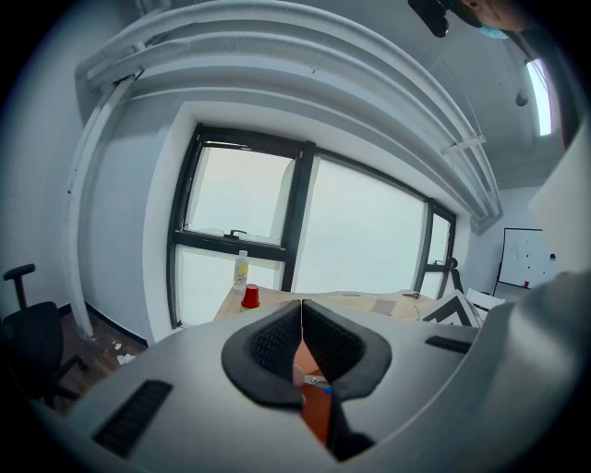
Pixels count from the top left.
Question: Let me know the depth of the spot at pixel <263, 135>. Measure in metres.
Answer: about 0.924m

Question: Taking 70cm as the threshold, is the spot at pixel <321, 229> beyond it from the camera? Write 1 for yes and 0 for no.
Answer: 1

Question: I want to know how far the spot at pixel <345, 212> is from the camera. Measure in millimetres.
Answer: about 1150mm

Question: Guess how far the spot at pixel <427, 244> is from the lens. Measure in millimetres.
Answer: about 1355mm

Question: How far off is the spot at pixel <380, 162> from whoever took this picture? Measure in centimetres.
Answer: about 99.7cm

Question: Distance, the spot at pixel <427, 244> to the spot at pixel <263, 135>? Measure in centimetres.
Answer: about 210.3cm

